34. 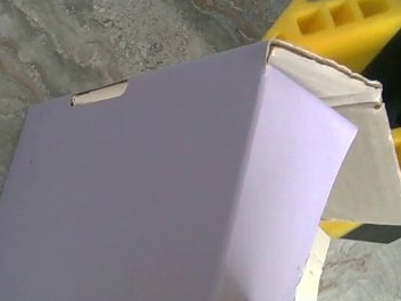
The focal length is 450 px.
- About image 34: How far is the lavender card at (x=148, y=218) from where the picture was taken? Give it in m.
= 0.100
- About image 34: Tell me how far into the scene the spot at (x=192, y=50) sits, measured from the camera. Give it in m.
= 0.254
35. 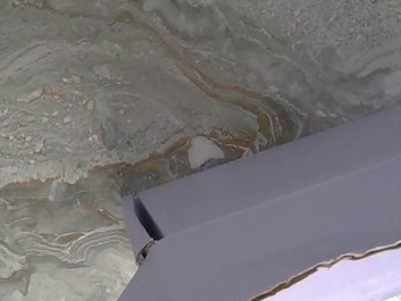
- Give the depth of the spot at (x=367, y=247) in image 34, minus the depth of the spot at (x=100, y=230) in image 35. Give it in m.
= 0.101
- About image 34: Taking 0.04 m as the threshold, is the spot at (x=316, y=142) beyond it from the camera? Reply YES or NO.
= YES
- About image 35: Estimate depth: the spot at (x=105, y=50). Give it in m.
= 0.258
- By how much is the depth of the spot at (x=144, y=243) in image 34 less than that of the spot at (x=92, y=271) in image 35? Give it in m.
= 0.158
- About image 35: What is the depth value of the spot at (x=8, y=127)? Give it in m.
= 0.247
